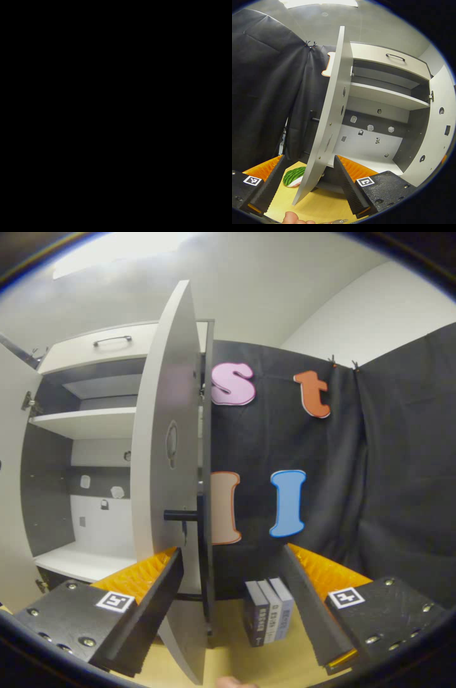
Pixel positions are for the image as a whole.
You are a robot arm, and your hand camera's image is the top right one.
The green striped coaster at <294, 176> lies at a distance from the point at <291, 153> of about 13 in.
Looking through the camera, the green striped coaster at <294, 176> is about 17 in away.
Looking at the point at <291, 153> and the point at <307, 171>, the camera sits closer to the point at <307, 171>.
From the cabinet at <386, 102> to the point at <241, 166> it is 41 in.
